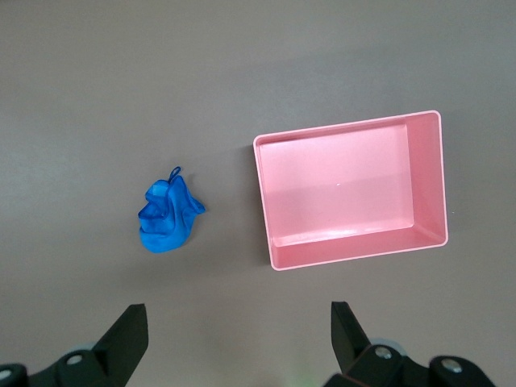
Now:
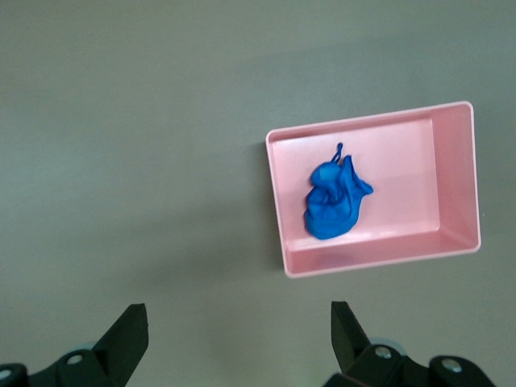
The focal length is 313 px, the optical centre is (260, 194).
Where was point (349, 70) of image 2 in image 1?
[331, 79]
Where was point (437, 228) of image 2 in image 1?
[411, 225]
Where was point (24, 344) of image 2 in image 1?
[21, 338]
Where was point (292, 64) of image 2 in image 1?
[278, 72]
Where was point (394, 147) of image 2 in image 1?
[372, 151]
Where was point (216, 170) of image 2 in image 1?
[207, 171]
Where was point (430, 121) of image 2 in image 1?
[404, 127]
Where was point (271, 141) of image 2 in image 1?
[258, 145]
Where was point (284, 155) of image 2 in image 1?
[270, 157]
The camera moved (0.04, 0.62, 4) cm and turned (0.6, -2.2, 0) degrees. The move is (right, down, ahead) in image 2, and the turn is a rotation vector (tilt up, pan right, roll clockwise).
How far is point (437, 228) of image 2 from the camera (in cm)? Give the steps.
In image 1: (411, 225)
Lens distortion: small
Without the rotation = (411, 225) rotated by (-0.6, 2.2, 0) degrees = (426, 229)
Disparity in x = 426 - 437 = -11 px
Pixels from centre = 426 - 260 = 166 px
Depth = (focal length * move right - pixels from centre * move ahead) / disparity = (313 * 0.04 - 166 * 4) / (-11) = (12.52 - 664) / (-11) = -651.48 / (-11) = 59.2 cm
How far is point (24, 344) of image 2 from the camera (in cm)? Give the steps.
In image 1: (21, 338)
Lens distortion: small
Without the rotation = (21, 338) rotated by (-0.6, 2.2, 0) degrees = (38, 338)
Disparity in x = 38 - 24 = 14 px
Pixels from centre = 38 - 260 = -222 px
Depth = (focal length * move right - pixels from centre * move ahead) / disparity = (313 * 0.04 - (-222) * 4) / 14 = (12.52 - (-888)) / 14 = 900.52 / 14 = 64.3 cm
